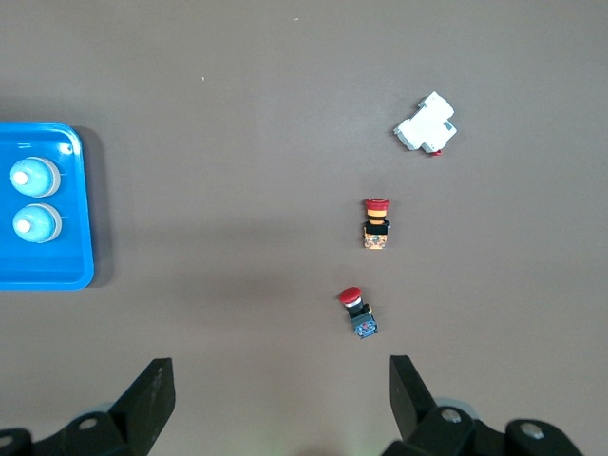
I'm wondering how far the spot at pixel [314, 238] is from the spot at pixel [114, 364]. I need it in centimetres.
42.0cm.
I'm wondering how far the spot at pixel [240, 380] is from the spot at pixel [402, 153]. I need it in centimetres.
47.3cm.
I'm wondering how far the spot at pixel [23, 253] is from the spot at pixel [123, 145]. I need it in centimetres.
25.3cm.
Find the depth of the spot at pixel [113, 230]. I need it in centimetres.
60.5cm.
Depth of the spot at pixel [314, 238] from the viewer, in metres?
0.601m.
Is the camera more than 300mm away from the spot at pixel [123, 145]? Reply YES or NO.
YES.
